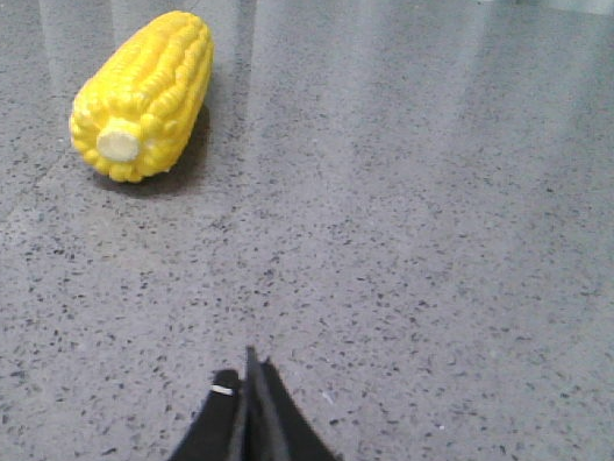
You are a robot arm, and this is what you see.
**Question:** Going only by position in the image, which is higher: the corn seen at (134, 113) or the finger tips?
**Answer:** In the image, the corn seen at (134, 113) appears higher than the finger tips.

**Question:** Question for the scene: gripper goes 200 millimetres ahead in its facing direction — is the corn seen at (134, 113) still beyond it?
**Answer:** No

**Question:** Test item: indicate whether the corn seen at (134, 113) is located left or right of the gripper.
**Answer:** I'd say left.

